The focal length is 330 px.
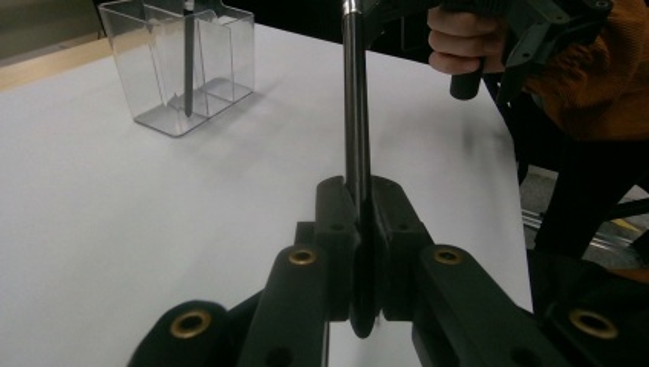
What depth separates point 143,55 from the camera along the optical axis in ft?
0.85

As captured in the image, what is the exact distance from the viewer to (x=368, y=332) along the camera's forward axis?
9.2 cm

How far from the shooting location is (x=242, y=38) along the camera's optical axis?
0.33 m

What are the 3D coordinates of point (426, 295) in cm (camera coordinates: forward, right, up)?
(6.7, 2.0, -2.3)

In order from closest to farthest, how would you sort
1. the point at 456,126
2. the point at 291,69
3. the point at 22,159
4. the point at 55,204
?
the point at 55,204 < the point at 22,159 < the point at 456,126 < the point at 291,69

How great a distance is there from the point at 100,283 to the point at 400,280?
18.7cm

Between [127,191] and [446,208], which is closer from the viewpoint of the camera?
[127,191]

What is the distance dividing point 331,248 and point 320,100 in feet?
1.10

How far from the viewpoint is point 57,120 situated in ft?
0.98

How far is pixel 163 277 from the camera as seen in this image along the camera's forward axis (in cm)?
19.7

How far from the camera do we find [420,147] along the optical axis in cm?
34.2

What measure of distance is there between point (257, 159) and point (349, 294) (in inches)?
9.00

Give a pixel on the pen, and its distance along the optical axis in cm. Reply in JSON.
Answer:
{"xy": [355, 115], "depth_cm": 10.1}

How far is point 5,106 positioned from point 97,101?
72mm

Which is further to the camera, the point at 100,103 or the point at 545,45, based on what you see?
the point at 100,103

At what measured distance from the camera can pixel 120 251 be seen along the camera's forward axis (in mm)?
206

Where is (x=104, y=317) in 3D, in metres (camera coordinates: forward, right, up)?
(0.175, -0.117, -0.071)

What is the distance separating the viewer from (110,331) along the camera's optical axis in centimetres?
17.0
